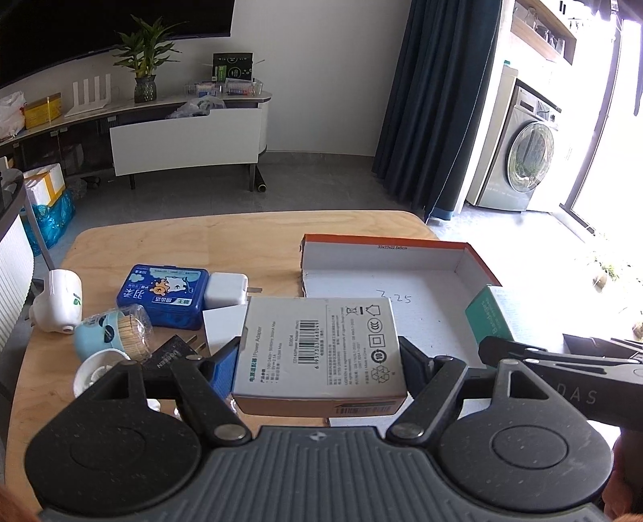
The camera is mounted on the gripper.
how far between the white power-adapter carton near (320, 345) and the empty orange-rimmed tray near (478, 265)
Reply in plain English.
As the crow flies, the white power-adapter carton near (320, 345) to the empty orange-rimmed tray near (478, 265) is 25.7 centimetres.
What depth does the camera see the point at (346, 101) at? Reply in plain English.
Measured from the camera, the point at (346, 101) is 124.8 centimetres away.
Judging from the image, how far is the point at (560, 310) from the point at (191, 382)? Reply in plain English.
The estimated distance from the point at (191, 382) to the point at (560, 310) is 143.5 centimetres.
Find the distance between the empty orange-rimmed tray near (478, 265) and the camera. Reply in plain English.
Looking through the camera, the empty orange-rimmed tray near (478, 265) is about 30.3 centimetres away.
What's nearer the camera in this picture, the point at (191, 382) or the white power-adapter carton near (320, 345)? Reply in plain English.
The nearer to the camera, of the point at (191, 382) and the white power-adapter carton near (320, 345), is the point at (191, 382).
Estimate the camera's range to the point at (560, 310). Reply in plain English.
The point at (560, 310) has a depth from the camera of 100.3 centimetres.
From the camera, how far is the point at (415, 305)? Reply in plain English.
Looking through the camera, the point at (415, 305) is about 28.6 centimetres away.
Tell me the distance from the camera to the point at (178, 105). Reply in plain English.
The image puts the point at (178, 105) at a depth of 82.3 centimetres.
